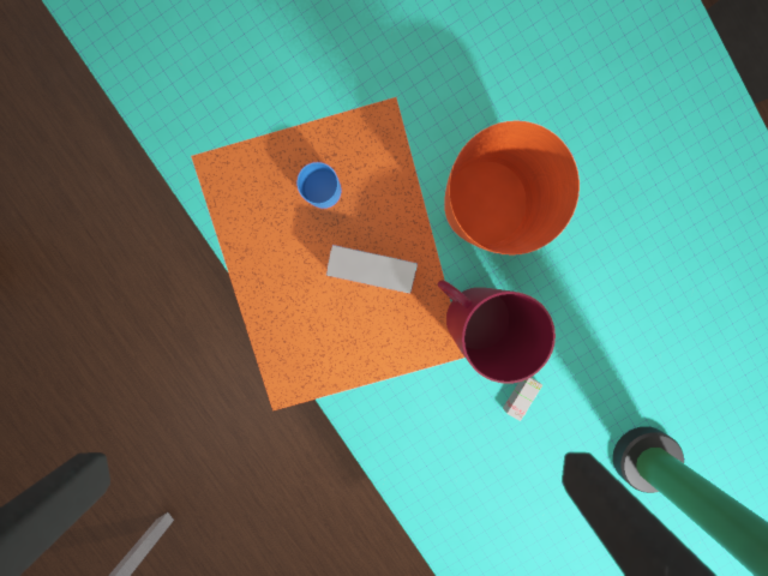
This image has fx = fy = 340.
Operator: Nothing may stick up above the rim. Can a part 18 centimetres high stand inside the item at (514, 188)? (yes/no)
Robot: no
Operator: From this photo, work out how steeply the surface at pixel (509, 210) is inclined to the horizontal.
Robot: 0 degrees
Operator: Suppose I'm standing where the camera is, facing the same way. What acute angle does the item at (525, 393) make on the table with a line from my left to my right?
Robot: 60 degrees
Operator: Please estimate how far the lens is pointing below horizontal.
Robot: 85 degrees
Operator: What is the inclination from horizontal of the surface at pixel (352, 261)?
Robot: 0 degrees
